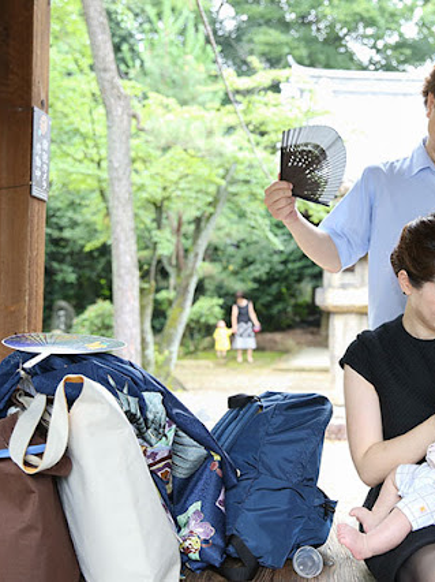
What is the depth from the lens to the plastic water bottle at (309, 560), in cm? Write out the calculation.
Edge pixels: (307, 546), (307, 579)
True span across the line of sight ≈ 8.0 cm
Span in the image = 579 - 546 = 33 px
Focal length ≈ 780 px
Depth = focal length * true span / span in the image = 780 * 8.0 / 33 = 189.1 cm
